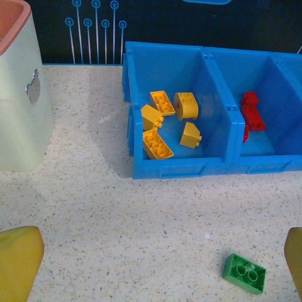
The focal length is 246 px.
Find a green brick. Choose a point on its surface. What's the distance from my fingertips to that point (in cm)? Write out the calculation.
Where the fingertips would meet: at (162, 240), depth ~ 9.3 cm
Green brick: at (244, 274), depth ~ 32.1 cm
Ahead = object depth - fingertip depth = 32.1 - 9.3 = 22.8 cm
Right of the fingertips ~ 11.2 cm
Down from the fingertips ~ 12.9 cm
Straight-line distance = sqrt(ahead**2 + right**2 + down**2) = sqrt(22.8**2 + 11.2**2 + 12.9**2) = 28.5 cm
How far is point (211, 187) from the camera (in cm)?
41.5
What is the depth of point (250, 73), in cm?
52.0
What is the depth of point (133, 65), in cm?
40.3
